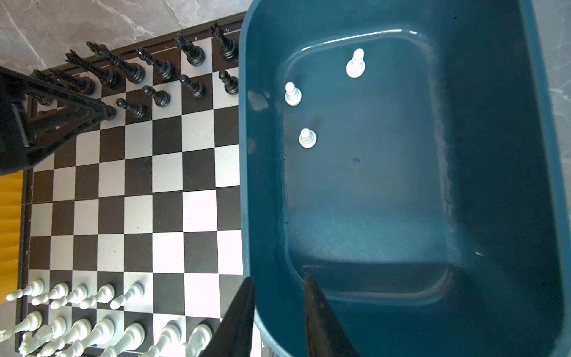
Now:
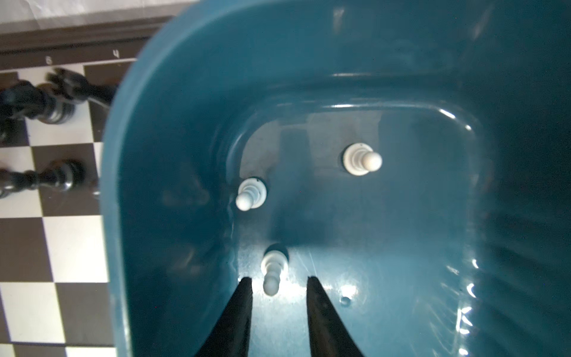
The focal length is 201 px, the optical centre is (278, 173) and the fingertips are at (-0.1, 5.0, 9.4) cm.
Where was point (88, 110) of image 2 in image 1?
[211, 57]
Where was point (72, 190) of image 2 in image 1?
[200, 97]
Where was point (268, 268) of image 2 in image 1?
[303, 139]
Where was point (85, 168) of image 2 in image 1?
[207, 86]
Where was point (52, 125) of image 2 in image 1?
[194, 66]
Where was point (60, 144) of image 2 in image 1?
[197, 75]
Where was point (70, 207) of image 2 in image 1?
[197, 108]
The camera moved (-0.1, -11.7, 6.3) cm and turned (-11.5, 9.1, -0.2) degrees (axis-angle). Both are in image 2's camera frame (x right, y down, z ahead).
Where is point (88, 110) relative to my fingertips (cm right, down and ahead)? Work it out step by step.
In image 1: (211, 57)
Lens distortion: small, but non-square pixels can throw off triangulation
Depth by eye ≈ 10.0 cm
Right of the camera ≈ -9.5 cm
Down from the camera ≈ -2.9 cm
Offset = (right, down, depth) − fingertips = (-9.5, -2.9, 10.0) − (-0.1, 5.0, 9.4) = (-9.4, -7.9, 0.6) cm
Would the fingertips close on that exact spot? no
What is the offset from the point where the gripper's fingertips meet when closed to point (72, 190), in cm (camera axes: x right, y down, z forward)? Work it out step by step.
In image 1: (200, 97)
Lens distortion: small
Corrected for the turn = (200, 97) rotated by (11.5, -9.1, 0.2) degrees = (149, 37)
Disparity in y = 37 − 190 = -153 px
Pixels from centre = 37 − 173 = -136 px
Depth = (focal length × move down − pixels from centre × move ahead) / disparity = (201 × (-11.7) − (-136) × 6.3) / (-153) = (-2351.7 − (-856.8)) / (-153) = -1494.9 / (-153) = 9.8 cm
Right of the camera = (x − centre x) × depth / focal length = (72 − 278) × 9.8 / 201 = -10.0 cm
Down from the camera = (y − centre y) × depth / focal length = (190 − 173) × 9.8 / 201 = 0.8 cm
Offset = (right, down, depth) − fingertips = (-10.0, 0.8, 9.8) − (-0.1, 5.0, 9.4) = (-9.9, -4.2, 0.4) cm
Would the fingertips close on that exact spot? no
